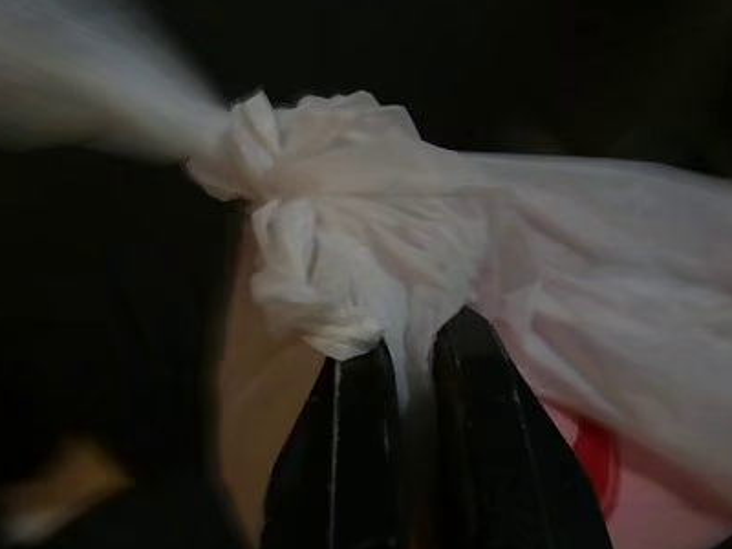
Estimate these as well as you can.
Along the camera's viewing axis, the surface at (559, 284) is 13.0 cm out.
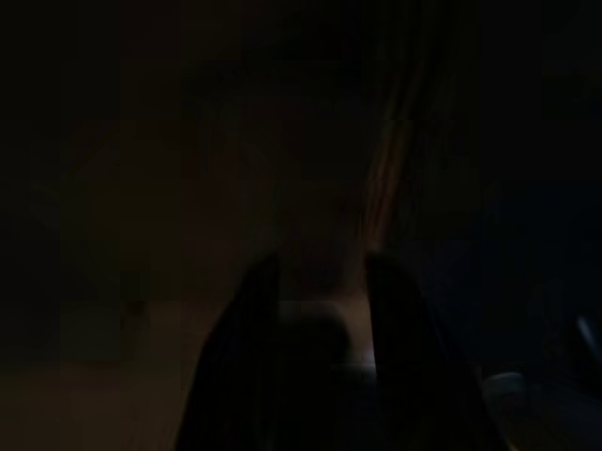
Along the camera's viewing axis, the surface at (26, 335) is 89.9 cm out.
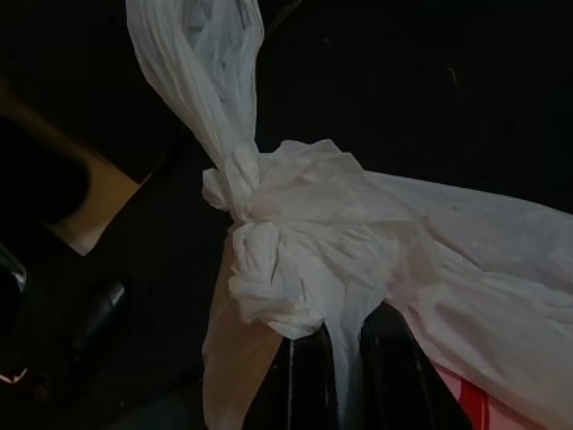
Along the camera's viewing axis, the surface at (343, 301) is 9.2 cm out.
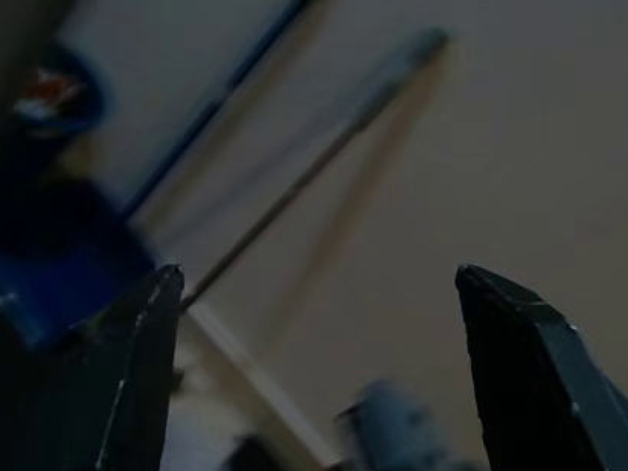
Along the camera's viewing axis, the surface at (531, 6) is 84.2 cm out.
